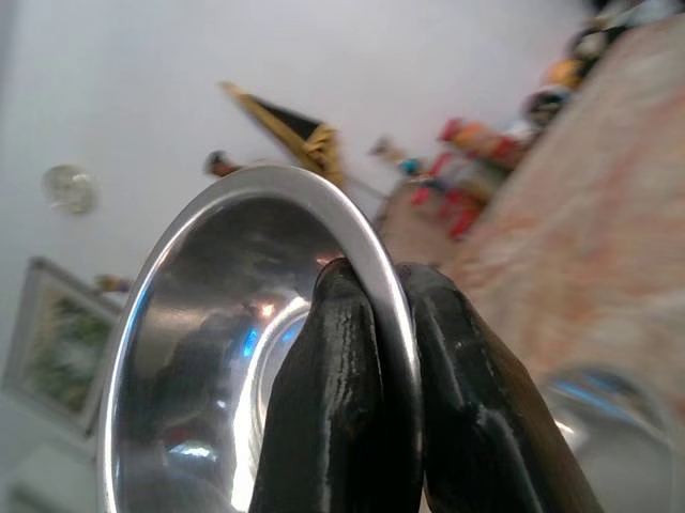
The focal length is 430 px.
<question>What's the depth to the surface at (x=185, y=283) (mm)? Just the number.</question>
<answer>148</answer>
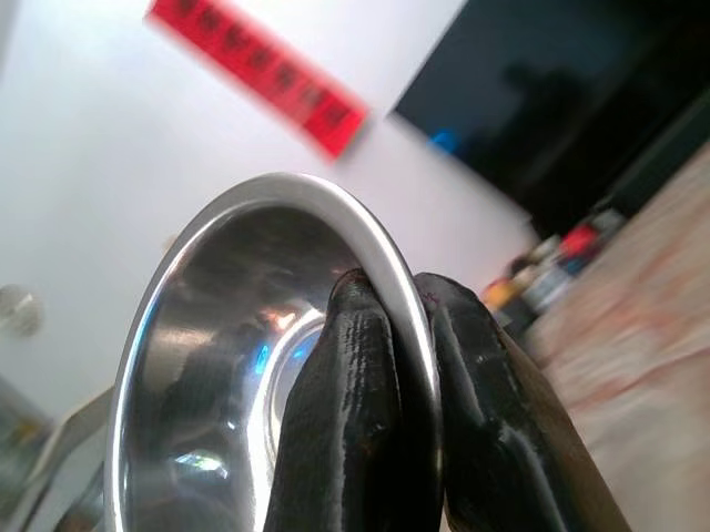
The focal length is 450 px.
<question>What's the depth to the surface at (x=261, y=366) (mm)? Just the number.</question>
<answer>161</answer>
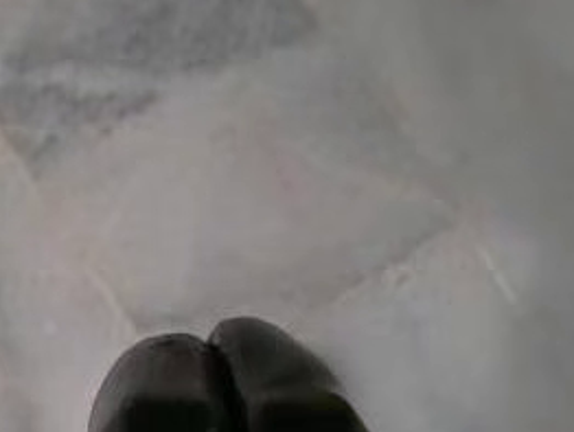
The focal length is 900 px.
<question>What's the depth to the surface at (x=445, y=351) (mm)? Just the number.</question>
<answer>642</answer>
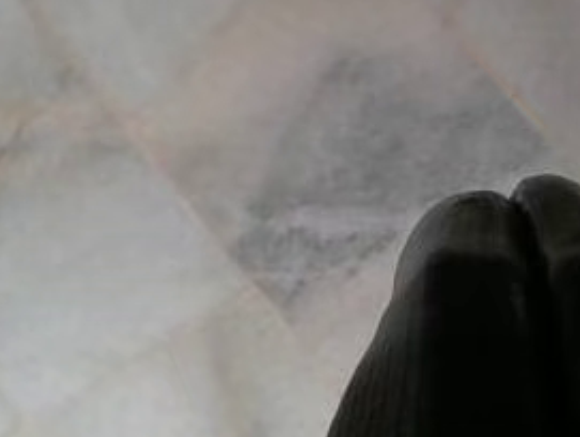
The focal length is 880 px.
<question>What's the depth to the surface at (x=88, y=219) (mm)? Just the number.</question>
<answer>740</answer>
